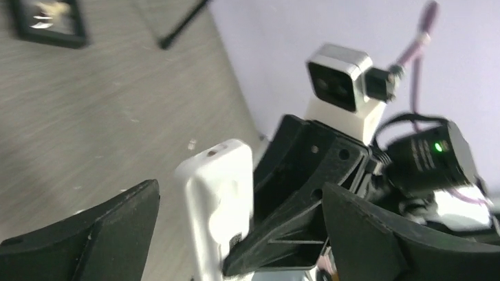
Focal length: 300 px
The gap from the gripper tips to the white remote control at (x=215, y=173) is around 17 mm.
